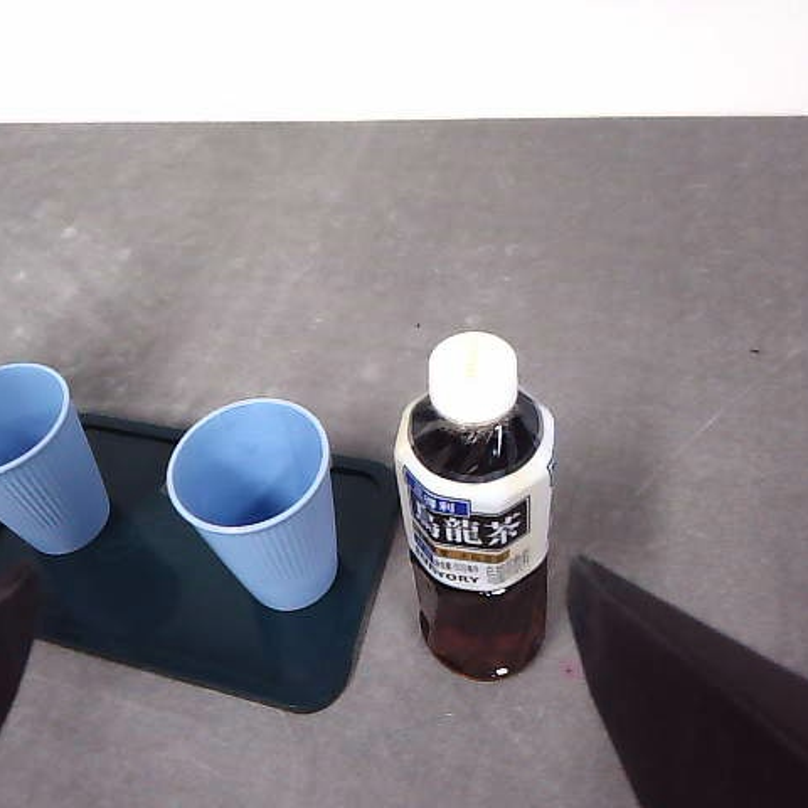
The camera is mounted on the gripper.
Which half, top or bottom, does the blue cup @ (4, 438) occupy after the frame is given a three-quarter turn anticlockwise?
A) top
B) bottom
A
If a cursor that belongs on the blue cup sat on the bottle @ (475, 445) instead, which way would it be off, right or left?
A) right
B) left
A
A rangefinder aimed at the blue cup accidentally measured the bottle @ (475, 445) instead. Is the resulting reading for the blue cup too high or too low?
A) too high
B) too low
B
If a photographer sorted just the bottle @ (475, 445) and the blue cup into near and far layers, would the blue cup go in the foreground or the background?
A) the background
B) the foreground
A
